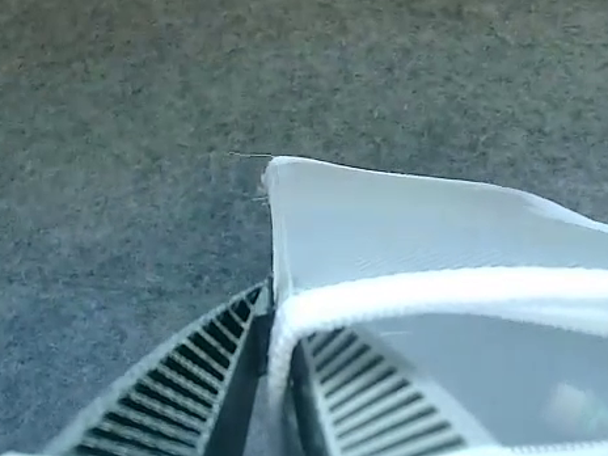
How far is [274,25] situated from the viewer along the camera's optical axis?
0.416m

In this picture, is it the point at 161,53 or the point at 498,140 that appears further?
the point at 161,53

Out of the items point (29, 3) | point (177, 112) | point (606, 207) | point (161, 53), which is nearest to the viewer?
point (606, 207)

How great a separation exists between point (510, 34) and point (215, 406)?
0.369 meters

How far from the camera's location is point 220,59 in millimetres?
402

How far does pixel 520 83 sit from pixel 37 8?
357mm

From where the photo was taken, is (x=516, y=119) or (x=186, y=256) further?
(x=516, y=119)

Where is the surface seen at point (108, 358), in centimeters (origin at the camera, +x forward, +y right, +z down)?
(29.3, -9.7, 6.4)

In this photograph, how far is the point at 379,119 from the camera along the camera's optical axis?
363 millimetres

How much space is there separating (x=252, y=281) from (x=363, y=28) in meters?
0.205

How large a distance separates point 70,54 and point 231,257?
0.213 m

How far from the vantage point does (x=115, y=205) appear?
34.3 cm

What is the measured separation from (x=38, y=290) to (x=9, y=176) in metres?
0.088

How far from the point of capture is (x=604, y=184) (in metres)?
0.327

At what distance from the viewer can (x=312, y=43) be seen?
1.322 feet

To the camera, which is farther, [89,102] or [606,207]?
[89,102]

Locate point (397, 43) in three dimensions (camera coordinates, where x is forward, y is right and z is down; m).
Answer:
(0.396, 0.063, -0.124)

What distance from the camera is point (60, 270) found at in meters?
0.323

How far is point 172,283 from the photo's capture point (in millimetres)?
313

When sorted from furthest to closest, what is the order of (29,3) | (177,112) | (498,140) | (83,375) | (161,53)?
(29,3), (161,53), (177,112), (498,140), (83,375)

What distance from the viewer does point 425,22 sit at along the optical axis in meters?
0.405

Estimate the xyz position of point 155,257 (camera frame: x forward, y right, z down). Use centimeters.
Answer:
(32.2, -8.1, 1.6)

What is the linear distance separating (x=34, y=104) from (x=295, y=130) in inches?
7.08
